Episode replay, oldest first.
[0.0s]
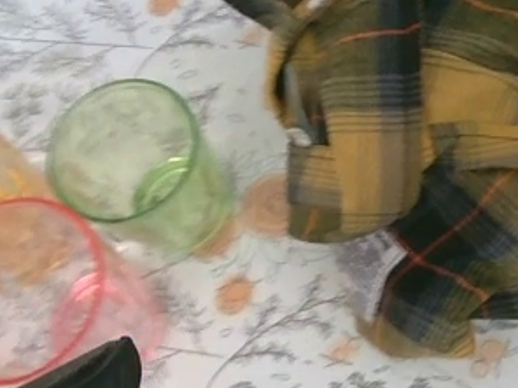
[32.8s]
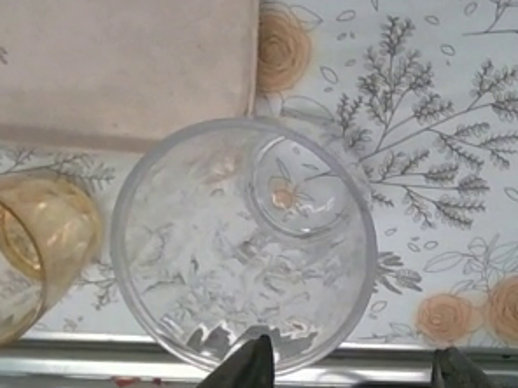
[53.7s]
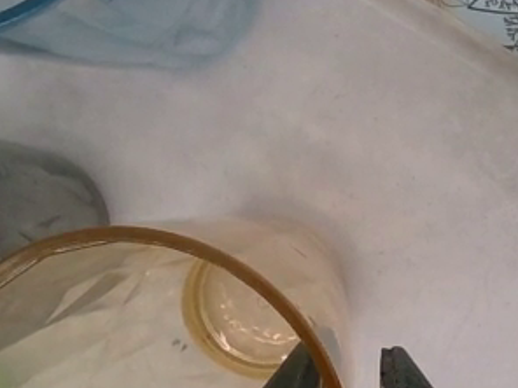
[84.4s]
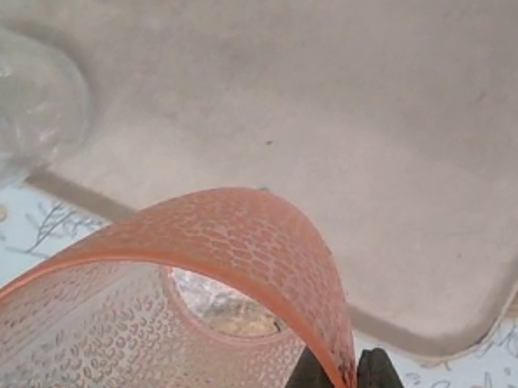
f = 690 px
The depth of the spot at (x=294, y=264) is 5.6 inches.
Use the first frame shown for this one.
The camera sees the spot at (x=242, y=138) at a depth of 16.2 inches.
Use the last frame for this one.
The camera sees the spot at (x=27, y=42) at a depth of 12.5 inches.
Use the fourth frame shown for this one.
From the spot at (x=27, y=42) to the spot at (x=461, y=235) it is 8.3 inches.
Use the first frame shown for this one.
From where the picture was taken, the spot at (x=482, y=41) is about 12.0 inches away.
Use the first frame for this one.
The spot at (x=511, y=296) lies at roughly 12.0 inches from the camera.
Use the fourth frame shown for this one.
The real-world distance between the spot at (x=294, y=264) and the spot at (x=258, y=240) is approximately 0.4 inches.
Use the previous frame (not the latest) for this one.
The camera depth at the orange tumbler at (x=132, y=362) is 7.6 inches.
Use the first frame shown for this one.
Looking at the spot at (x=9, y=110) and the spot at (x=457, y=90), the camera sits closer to the spot at (x=457, y=90).
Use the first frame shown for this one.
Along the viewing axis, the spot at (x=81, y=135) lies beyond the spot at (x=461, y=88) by 2.5 inches.
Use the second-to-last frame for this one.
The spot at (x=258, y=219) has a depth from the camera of 10.3 inches.
